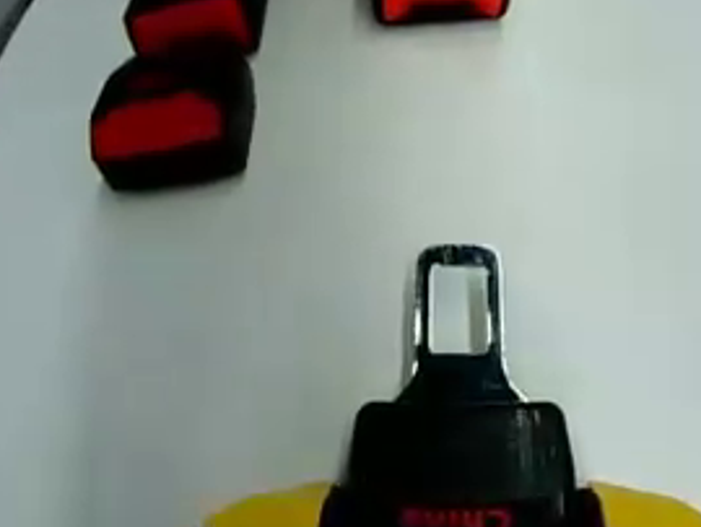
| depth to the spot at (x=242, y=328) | 16cm |
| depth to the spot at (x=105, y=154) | 16cm |
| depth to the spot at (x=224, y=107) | 16cm |
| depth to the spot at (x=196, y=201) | 18cm |
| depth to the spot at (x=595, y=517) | 9cm |
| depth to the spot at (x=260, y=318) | 16cm |
